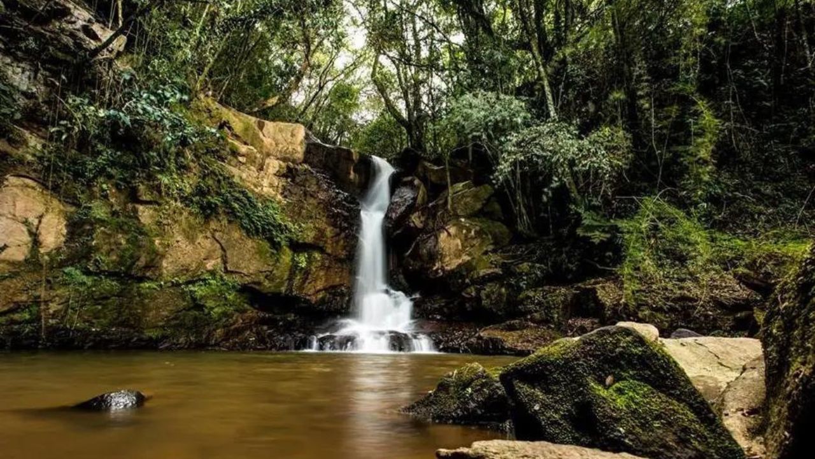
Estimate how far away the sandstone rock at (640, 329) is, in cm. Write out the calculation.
Edges: (617, 322), (658, 340)
Physical size ~ 39.4 cm
Size in pixels = sqrt((658 - 617)**2 + (340 - 322)**2) = 45 px
Focal length ~ 460 px
Depth = focal length * physical size / size in pixels = 460 * 39.4 / 45 = 402.8 cm
